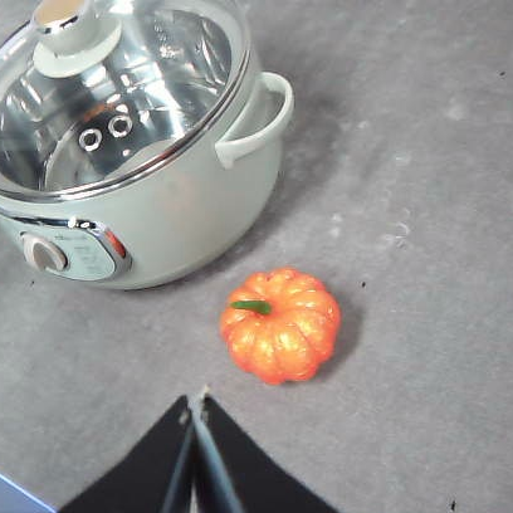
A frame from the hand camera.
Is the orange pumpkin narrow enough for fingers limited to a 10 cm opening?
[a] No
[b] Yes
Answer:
b
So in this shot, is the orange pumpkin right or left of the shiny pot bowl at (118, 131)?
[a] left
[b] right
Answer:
b
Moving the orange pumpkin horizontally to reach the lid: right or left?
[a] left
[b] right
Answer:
a
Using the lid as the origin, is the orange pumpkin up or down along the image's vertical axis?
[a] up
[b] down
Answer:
b
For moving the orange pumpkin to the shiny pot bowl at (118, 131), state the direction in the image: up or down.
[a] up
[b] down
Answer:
a
